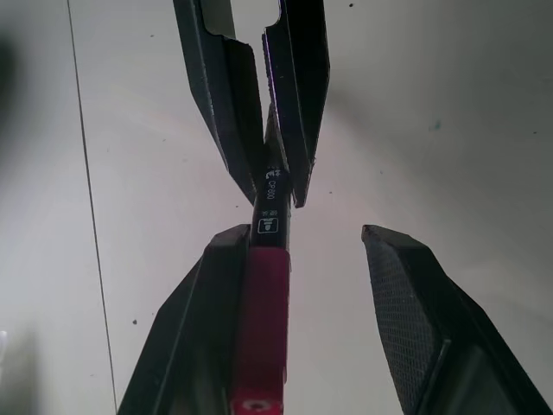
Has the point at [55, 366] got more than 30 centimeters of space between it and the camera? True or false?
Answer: False
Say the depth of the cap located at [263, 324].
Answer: 6.9 centimeters
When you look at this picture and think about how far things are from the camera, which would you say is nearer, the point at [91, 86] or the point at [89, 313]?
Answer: The point at [89, 313]
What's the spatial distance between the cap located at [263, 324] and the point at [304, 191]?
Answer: 4.5 centimeters
